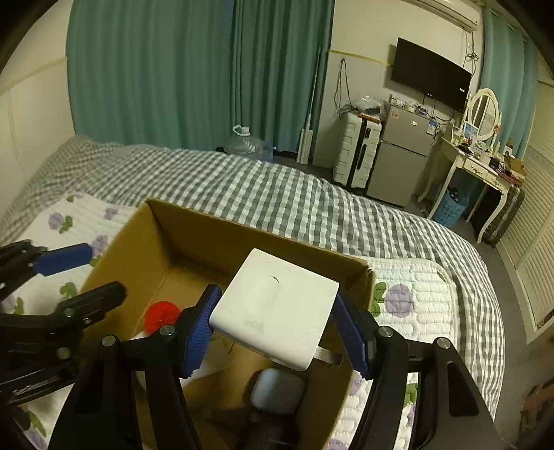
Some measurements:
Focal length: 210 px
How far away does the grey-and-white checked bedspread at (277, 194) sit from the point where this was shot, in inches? around 13.6 inches
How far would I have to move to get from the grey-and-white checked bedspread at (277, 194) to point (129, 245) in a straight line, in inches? around 9.3 inches
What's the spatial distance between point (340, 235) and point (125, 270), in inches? around 11.3 inches
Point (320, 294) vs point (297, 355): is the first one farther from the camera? yes
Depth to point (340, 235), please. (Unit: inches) around 12.4 inches
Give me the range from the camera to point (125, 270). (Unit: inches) around 6.9 inches
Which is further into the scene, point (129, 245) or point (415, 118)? point (415, 118)
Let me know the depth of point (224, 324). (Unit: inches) around 3.5 inches
